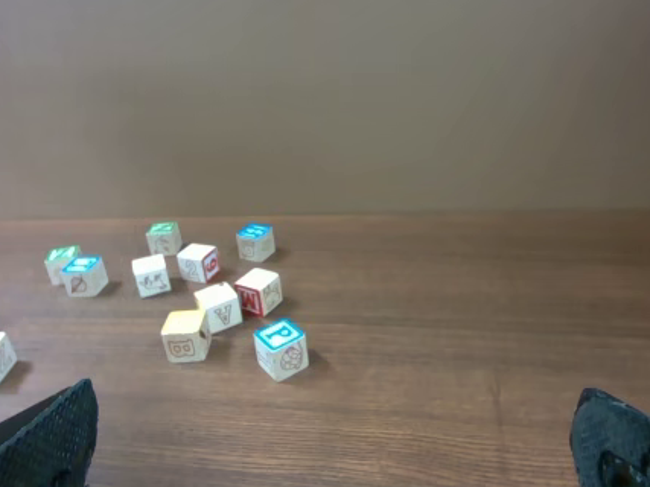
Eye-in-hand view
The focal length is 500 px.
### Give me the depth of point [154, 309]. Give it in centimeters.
Looks like 47.3 centimeters.

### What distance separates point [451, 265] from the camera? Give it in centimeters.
Close to 50.3 centimeters.

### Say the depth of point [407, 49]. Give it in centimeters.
Roughly 53.7 centimeters.

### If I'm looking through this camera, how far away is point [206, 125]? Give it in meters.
0.610 meters.

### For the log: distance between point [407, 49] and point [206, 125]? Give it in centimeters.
About 25.8 centimeters, straight-line.

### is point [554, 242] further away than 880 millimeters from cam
No.

